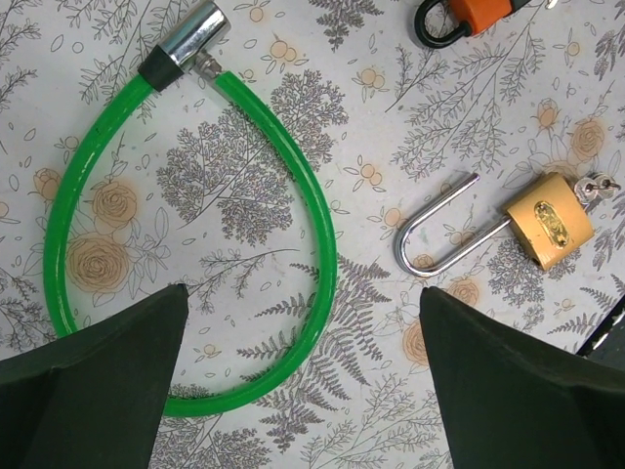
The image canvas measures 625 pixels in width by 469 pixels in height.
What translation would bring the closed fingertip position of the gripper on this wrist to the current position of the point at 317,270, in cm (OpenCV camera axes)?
(0.7, 0.4, 14.2)

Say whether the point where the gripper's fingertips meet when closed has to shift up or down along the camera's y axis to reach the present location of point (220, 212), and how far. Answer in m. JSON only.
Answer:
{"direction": "up", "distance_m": 0.035}

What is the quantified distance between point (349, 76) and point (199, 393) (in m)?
0.239

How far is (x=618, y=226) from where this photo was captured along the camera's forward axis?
32.4 cm

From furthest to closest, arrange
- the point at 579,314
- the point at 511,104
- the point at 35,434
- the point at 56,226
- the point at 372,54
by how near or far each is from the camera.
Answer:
the point at 579,314 → the point at 511,104 → the point at 372,54 → the point at 56,226 → the point at 35,434

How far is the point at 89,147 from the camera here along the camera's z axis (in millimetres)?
246

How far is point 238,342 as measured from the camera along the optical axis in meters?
0.291

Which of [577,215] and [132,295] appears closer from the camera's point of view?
[132,295]

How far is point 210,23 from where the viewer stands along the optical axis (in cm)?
23.7

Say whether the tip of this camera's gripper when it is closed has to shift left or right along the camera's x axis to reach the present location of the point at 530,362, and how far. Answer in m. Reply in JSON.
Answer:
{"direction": "right", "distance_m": 0.045}

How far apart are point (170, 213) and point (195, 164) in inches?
1.40

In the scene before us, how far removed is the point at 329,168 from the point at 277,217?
4.7cm

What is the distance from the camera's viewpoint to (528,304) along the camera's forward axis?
1.061ft

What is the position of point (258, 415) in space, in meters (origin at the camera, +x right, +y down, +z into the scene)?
(-0.040, 0.132, 0.303)

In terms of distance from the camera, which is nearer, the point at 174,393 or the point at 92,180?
the point at 92,180

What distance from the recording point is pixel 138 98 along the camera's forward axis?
244 mm

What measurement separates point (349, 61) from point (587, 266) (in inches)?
9.49

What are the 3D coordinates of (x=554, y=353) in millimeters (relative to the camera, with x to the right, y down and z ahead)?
(50, 25, 87)

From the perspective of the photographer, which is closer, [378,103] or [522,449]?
[522,449]

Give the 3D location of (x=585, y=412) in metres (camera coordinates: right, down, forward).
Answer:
(0.040, 0.026, 0.061)

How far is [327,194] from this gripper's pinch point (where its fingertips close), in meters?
0.143

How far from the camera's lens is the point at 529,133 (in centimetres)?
30.0

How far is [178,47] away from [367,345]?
231 mm

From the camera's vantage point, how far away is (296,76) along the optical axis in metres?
0.268

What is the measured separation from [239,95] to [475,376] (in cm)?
20.9

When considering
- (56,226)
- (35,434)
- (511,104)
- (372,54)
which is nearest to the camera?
(35,434)

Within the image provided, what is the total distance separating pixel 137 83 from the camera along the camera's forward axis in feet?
0.790
